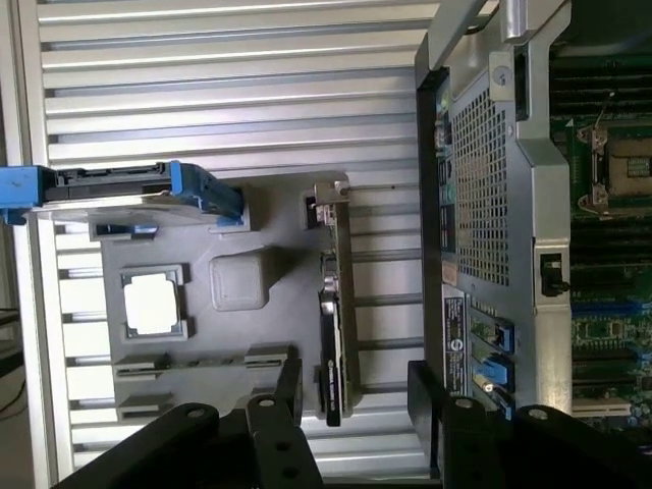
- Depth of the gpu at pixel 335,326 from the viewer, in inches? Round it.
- Roughly 11 in from the viewpoint.
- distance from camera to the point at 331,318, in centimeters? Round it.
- 27 cm, roughly.
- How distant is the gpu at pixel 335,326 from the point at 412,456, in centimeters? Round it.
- Straight line: 18 cm.
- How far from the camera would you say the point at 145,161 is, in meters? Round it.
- Estimated at 0.35 m.
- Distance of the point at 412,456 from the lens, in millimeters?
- Close to 360 mm.
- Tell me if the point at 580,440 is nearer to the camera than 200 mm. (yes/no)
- Yes.
